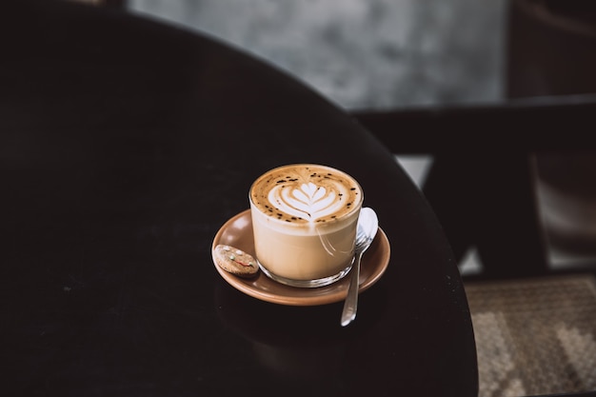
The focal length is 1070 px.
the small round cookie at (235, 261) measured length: 3.8 cm
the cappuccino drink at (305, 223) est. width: 8.4 cm
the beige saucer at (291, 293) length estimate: 13.6 cm
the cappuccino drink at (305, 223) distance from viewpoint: 85.3 cm
